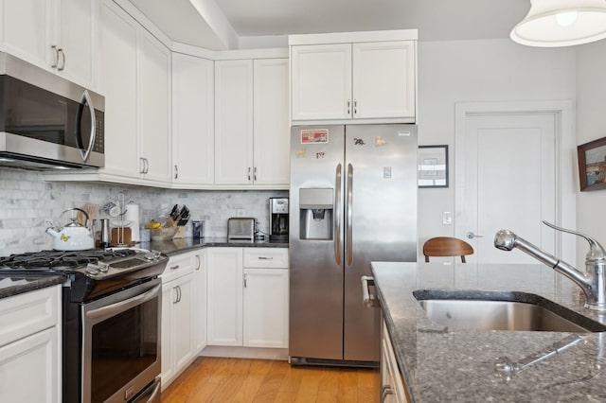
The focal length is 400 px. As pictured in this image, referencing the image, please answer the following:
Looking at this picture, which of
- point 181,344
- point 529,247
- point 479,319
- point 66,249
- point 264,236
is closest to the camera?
point 529,247

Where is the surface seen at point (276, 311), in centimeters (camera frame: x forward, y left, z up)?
(305, 20, -84)

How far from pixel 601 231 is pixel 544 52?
1.61 meters

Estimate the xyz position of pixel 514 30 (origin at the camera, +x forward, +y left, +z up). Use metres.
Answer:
(1.52, -0.81, 0.65)

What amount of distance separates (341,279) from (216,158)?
1434 millimetres

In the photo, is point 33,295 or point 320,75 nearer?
point 33,295

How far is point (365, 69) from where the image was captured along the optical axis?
299 cm

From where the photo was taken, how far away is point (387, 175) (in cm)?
288

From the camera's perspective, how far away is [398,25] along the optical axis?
344 centimetres

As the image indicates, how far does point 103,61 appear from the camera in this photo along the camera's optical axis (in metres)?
2.26

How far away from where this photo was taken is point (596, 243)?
3.68 ft

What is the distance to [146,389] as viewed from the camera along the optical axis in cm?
209

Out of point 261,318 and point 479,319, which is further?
point 261,318

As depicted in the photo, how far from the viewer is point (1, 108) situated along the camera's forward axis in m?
1.54

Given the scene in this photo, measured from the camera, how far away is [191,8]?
260 centimetres

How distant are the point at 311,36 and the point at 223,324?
7.58 ft

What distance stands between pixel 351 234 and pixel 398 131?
2.68ft

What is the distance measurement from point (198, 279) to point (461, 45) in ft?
9.97

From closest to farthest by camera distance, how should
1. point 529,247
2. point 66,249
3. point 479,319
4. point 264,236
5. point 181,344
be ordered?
point 529,247 → point 479,319 → point 66,249 → point 181,344 → point 264,236

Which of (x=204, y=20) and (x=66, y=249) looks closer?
(x=66, y=249)

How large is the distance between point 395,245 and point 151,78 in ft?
6.89

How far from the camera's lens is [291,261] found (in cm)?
295

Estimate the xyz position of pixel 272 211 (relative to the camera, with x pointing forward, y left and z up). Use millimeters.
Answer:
(3395, 262, -85)
